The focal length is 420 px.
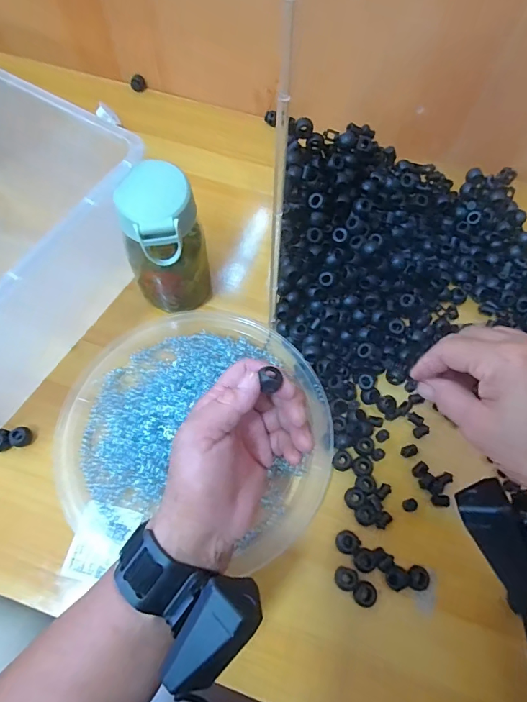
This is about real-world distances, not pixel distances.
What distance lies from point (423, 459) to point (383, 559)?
0.094m

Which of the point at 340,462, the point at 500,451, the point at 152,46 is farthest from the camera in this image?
the point at 152,46

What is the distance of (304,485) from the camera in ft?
1.165

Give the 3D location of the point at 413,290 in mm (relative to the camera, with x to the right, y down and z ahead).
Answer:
(152, -62, 420)

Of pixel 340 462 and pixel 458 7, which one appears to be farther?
pixel 458 7

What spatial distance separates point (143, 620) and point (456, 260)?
428 mm

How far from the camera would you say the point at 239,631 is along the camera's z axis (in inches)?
8.86

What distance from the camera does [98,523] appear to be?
1.126 feet

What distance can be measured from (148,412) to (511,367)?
0.271m

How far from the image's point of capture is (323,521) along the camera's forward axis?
35.2cm

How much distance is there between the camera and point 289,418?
0.280m

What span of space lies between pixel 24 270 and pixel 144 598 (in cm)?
22.4

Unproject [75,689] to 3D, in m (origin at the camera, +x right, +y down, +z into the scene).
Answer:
(-0.112, 0.203, 0.249)

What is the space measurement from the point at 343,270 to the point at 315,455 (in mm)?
173

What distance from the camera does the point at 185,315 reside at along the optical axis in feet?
1.398

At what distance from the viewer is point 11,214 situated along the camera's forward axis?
0.522 m

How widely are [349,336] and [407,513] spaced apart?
0.535 feet

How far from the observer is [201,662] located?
0.757 ft

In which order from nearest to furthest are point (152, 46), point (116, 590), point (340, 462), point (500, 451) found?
point (500, 451) < point (116, 590) < point (340, 462) < point (152, 46)

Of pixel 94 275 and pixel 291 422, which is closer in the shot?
pixel 291 422

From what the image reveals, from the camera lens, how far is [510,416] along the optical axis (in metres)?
0.227

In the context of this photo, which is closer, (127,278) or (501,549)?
(501,549)

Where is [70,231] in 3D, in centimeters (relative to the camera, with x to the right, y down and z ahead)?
(-14.3, -8.9, 30.9)
